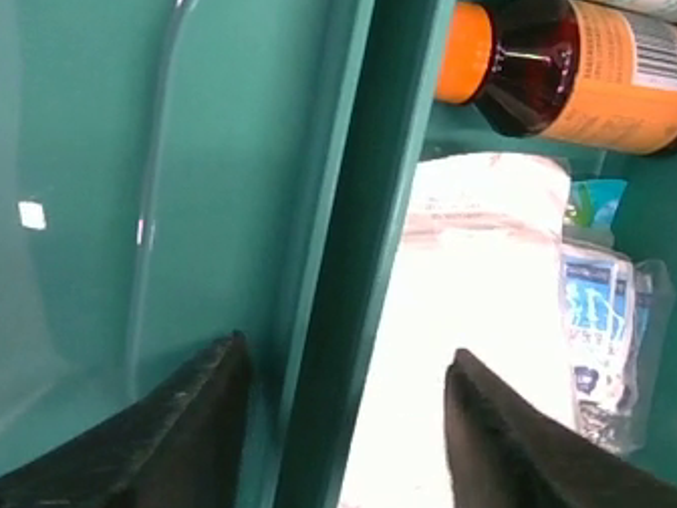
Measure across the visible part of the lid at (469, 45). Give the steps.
Physical span ≈ 2.7 cm
Edges: (455, 103), (479, 7)
Span in the image = sqrt((479 - 455)^2 + (103 - 7)^2) = 99 px
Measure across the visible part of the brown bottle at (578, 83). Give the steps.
Physical span ≈ 3.9 cm
Edges: (565, 139), (598, 6)
Span in the image = sqrt((598 - 565)^2 + (139 - 6)^2) = 137 px
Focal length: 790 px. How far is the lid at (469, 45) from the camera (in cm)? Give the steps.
Distance from the camera = focal length * physical span / span in the image = 790 * 2.7 / 99 = 21.5 cm
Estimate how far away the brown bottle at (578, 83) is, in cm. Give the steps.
Distance from the camera = focal length * physical span / span in the image = 790 * 3.9 / 137 = 22.5 cm
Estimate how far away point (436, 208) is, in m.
0.231
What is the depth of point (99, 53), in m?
0.135
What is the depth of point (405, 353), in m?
0.214
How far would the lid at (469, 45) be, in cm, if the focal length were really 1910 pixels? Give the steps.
Distance from the camera = focal length * physical span / span in the image = 1910 * 2.7 / 99 = 52.1 cm
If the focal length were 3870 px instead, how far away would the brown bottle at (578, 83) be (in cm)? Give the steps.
Distance from the camera = focal length * physical span / span in the image = 3870 * 3.9 / 137 = 110.2 cm
